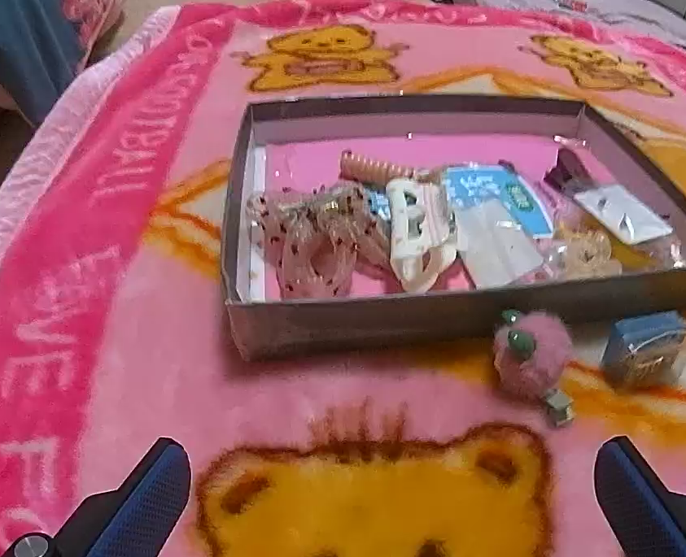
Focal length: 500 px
1. Estimate the true distance between the spot at pixel <631, 176> and the spot at pixel <124, 437>.
398 millimetres
2. 230 millimetres — is the spot at pixel <369, 134> closer than that to the camera? Return a boolean.
False
3. Is it more than 300 millimetres from the camera to the spot at pixel <544, 514>? Return a boolean.
False
4. What's the camera depth reading for the spot at pixel <135, 79>?
508 millimetres
5. How far from the camera would you say the spot at pixel <648, 446> is?
195 millimetres
6. Give the depth of the spot at pixel <124, 437> relative to the camera.
212 millimetres
7. Which lies at a shorter distance from the camera: the spot at pixel <631, 176> or the spot at pixel <128, 420>?
The spot at pixel <128, 420>
8. Tell me how far it is between the spot at pixel <128, 420> and the spot at pixel <544, 514>.
192 millimetres
